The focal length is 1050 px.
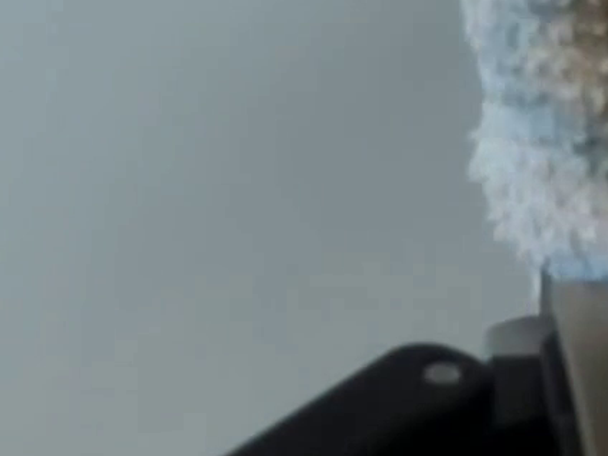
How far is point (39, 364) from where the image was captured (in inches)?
29.79

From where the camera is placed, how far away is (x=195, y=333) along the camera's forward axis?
2.478 ft

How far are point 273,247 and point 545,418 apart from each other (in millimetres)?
647

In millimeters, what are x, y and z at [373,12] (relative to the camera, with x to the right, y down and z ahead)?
(53, -163, 785)

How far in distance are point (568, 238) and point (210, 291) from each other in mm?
634

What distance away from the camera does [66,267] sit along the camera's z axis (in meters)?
0.766

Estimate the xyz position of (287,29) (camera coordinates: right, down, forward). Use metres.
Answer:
(-0.012, -0.149, 0.786)

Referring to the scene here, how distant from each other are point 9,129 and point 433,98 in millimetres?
308

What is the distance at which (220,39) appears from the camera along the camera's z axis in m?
0.786

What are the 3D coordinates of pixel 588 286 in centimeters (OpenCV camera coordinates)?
(3.9, 0.8, 14.1)

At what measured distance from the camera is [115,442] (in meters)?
0.747

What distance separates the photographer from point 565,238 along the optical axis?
0.444 feet

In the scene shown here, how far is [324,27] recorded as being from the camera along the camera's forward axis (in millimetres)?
784

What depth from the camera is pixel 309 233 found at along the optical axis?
763 mm

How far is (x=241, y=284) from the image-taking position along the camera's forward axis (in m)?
0.759
